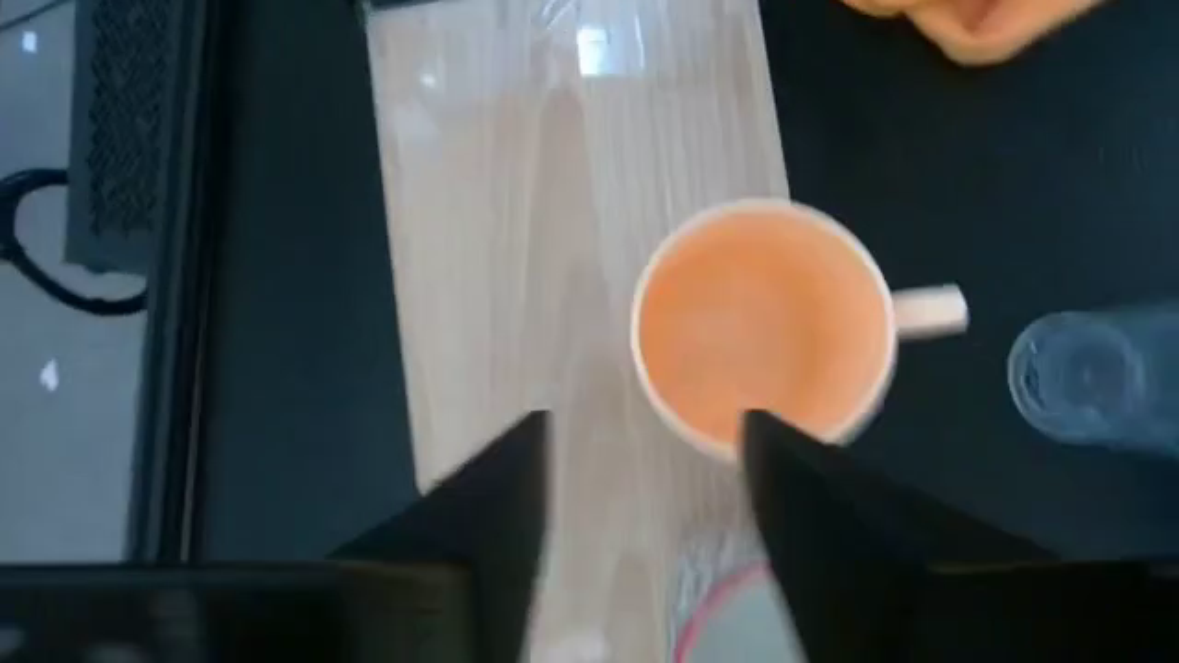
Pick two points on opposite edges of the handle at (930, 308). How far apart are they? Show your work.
Real span: about 2.5 cm
Edges: (927, 288), (934, 335)
Apparent span = sqrt((934 - 927)^2 + (335 - 288)^2) = 48 px
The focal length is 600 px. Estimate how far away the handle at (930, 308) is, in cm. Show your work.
Depth = focal length * real span / apparent span = 600 * 2.5 / 48 = 31.2 cm
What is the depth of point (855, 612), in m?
0.069
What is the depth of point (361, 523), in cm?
32.5
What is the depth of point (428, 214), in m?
0.296
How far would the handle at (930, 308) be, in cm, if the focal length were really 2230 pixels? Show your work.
Depth = focal length * real span / apparent span = 2230 * 2.5 / 48 = 116.1 cm
